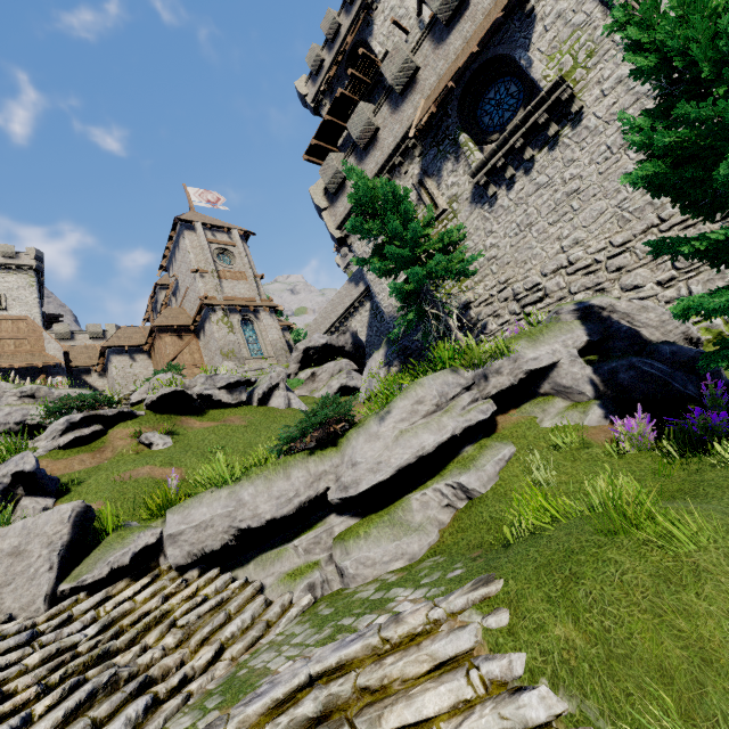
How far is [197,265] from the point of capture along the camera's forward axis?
3094 cm

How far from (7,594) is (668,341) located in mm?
13656

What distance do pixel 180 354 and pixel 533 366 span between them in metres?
28.1

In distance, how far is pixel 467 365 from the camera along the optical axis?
852 cm

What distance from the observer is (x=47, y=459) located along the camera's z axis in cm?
1191

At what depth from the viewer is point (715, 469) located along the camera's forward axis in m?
4.64

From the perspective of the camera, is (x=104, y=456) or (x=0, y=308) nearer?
(x=104, y=456)

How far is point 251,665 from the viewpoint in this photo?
15.0 feet

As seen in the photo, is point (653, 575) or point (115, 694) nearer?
point (653, 575)

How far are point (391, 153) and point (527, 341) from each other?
14.0 m

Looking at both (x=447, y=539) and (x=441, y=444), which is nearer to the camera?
(x=447, y=539)

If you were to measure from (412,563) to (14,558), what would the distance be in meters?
7.27

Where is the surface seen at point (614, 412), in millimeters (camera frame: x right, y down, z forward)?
(5056, 979, 7371)

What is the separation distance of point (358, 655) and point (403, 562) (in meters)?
2.53

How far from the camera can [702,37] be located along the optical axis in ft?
15.5

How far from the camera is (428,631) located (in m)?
3.65

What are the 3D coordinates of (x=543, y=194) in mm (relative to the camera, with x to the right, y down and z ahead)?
(6691, -6351, 13594)

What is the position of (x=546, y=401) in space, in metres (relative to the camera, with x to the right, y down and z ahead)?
(4.11, 0.84, 8.24)

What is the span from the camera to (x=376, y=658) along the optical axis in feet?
11.9

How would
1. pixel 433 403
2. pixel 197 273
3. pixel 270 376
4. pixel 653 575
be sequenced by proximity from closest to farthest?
pixel 653 575
pixel 433 403
pixel 270 376
pixel 197 273

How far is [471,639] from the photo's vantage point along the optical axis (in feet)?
11.0

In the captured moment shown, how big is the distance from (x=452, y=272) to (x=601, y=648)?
40.1 ft

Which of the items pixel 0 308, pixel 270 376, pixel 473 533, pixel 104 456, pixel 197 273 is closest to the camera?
pixel 473 533
